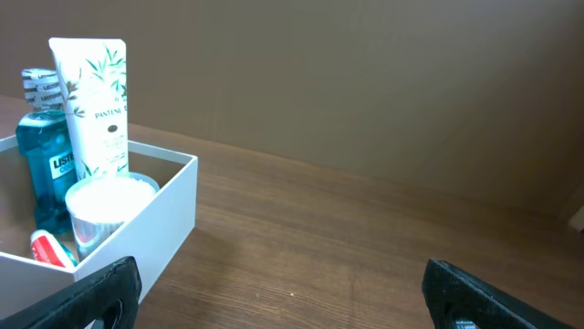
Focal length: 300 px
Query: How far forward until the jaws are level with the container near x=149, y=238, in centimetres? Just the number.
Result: 13.9
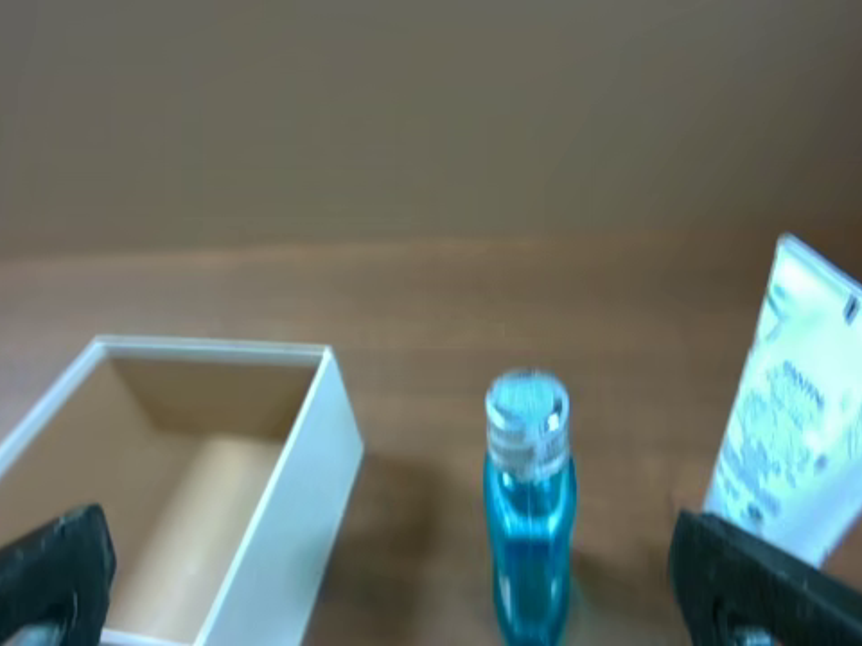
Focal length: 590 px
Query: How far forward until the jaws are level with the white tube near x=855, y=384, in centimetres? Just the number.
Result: 9.2
